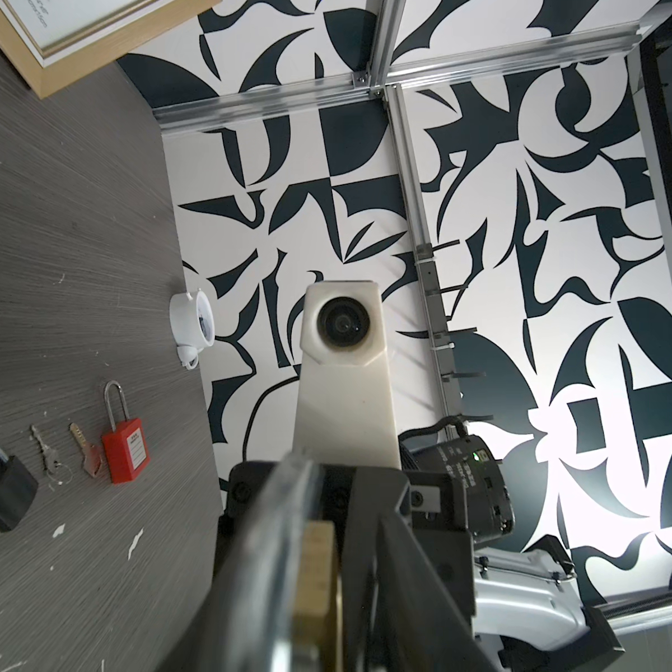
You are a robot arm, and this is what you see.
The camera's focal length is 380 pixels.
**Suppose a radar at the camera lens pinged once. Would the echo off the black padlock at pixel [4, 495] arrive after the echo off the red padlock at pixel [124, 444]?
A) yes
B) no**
B

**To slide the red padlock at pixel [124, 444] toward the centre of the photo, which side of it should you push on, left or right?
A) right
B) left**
B

